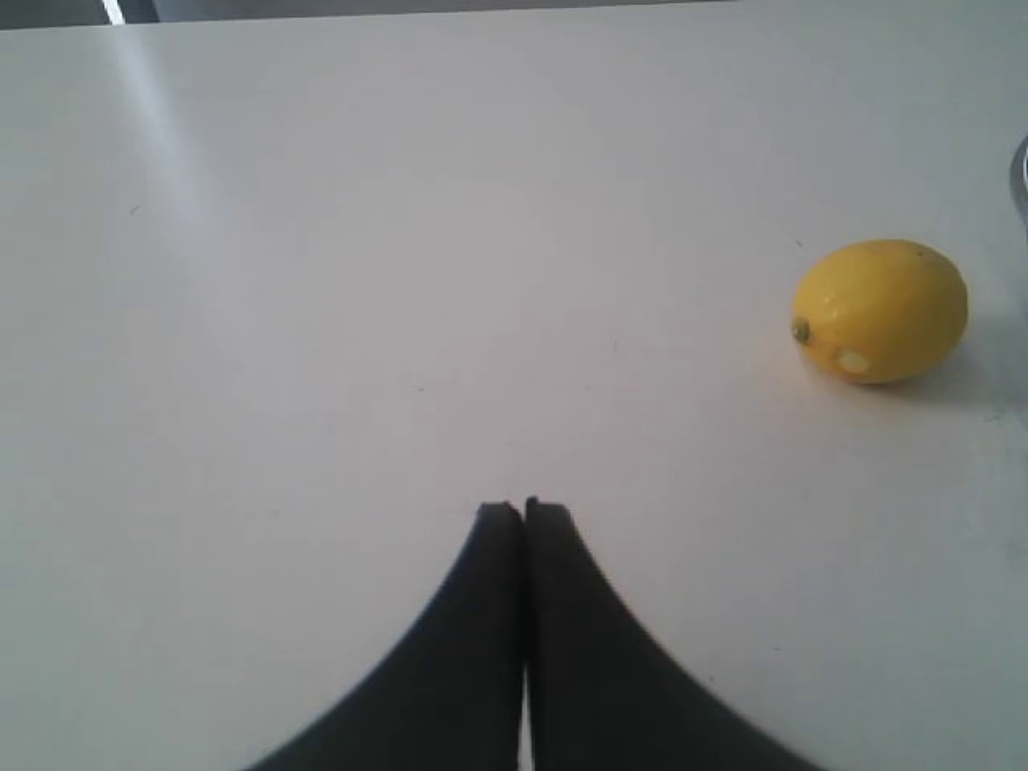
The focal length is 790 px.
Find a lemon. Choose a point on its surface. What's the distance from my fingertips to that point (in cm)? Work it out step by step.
Where the fingertips would meet: pixel (522, 560), depth ~ 12.0 cm
Lemon: pixel (879, 309), depth ~ 28.6 cm
Forward = object depth - fingertip depth = 28.6 - 12.0 = 16.6 cm
Right of the fingertips ~ 13.0 cm
Down from the fingertips ~ -4.6 cm
Straight-line distance = sqrt(forward**2 + right**2 + down**2) = sqrt(16.6**2 + 13.0**2 + (-4.6)**2) = 21.6 cm
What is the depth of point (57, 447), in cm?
31.1
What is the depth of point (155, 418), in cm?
32.0
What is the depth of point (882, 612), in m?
0.248
